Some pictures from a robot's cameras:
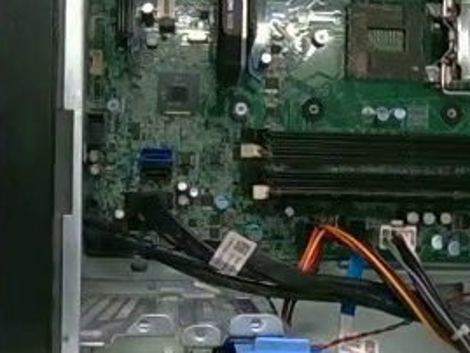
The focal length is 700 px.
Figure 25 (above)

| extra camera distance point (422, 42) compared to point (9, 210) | 7 inches |
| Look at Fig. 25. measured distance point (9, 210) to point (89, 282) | 6 inches |
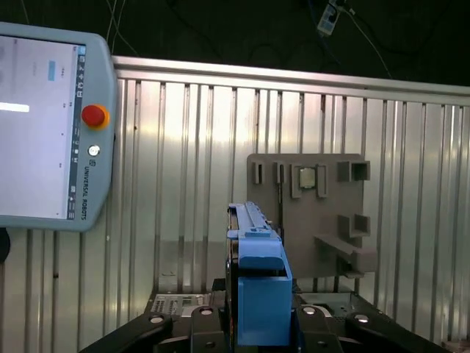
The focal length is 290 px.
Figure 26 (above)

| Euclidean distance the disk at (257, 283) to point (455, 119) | 25 inches |
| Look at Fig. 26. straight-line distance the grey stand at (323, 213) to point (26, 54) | 21 inches |
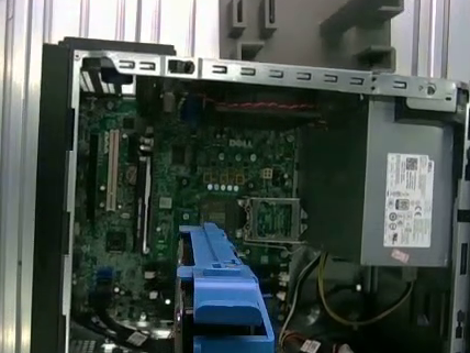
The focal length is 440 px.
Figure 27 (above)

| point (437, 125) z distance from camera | 15 inches |
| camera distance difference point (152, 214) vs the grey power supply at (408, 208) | 4 inches |
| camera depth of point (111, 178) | 18 inches |
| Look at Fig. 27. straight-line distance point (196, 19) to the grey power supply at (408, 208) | 12 inches |
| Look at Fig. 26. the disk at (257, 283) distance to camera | 4 inches |
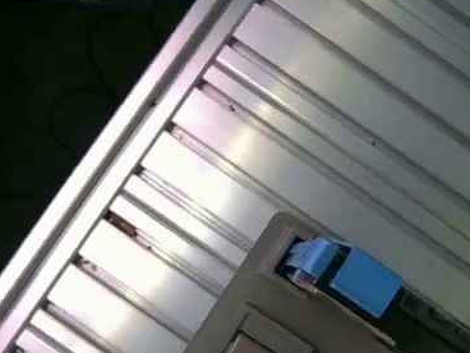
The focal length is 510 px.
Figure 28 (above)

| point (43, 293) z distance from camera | 15 inches |
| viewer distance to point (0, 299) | 15 inches |
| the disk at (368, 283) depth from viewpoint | 8 inches |
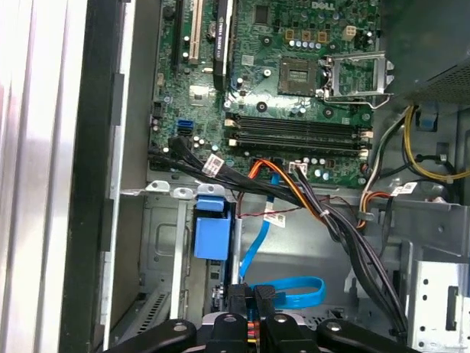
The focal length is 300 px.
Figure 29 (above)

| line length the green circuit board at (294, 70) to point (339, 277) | 10 inches |
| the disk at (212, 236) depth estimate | 8 inches |
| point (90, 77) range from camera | 7 inches |
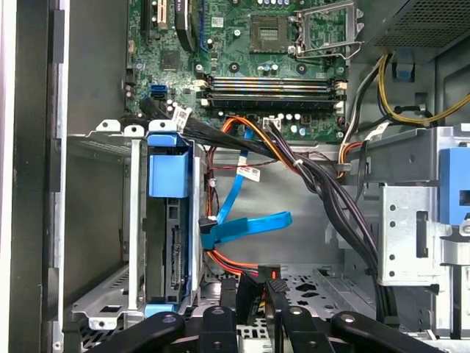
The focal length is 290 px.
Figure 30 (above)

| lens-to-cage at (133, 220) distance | 7 inches |
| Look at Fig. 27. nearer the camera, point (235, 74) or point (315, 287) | point (235, 74) |
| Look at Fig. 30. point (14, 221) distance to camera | 6 inches |
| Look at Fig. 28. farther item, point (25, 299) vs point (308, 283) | point (25, 299) |
